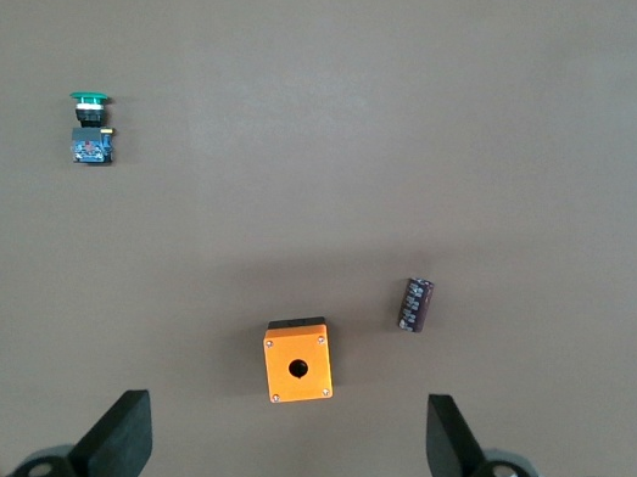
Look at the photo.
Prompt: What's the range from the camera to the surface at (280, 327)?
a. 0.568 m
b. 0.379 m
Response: a

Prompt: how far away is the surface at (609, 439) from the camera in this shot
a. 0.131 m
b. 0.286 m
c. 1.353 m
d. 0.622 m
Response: d

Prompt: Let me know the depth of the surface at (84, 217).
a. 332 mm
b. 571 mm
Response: b

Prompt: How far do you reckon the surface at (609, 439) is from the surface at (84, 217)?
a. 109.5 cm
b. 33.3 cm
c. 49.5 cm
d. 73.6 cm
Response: d

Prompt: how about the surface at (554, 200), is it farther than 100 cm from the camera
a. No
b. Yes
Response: a

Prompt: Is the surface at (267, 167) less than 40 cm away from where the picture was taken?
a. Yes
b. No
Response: b

